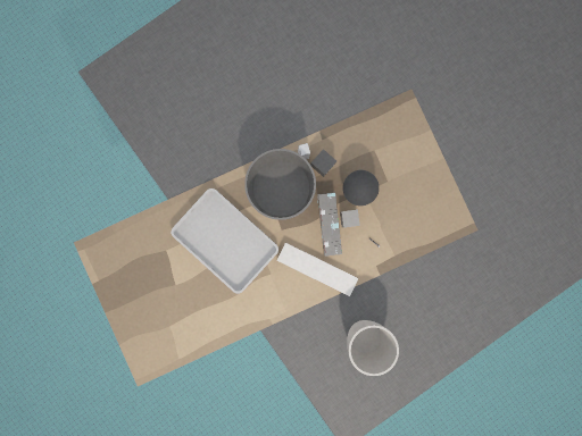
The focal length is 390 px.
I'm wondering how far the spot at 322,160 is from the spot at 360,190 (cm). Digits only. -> 7.9
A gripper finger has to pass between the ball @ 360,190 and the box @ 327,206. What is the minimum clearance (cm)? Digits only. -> 1.2
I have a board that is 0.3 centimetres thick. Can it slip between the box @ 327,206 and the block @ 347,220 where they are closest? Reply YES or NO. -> YES
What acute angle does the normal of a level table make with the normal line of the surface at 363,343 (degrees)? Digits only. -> 0
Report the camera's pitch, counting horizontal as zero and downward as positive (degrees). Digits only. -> 89
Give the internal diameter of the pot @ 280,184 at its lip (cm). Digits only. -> 10.0
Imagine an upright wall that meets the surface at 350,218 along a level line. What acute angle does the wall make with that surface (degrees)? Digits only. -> 90
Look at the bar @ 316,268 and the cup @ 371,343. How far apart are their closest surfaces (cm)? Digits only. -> 4.2
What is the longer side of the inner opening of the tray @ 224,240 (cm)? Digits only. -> 14.5
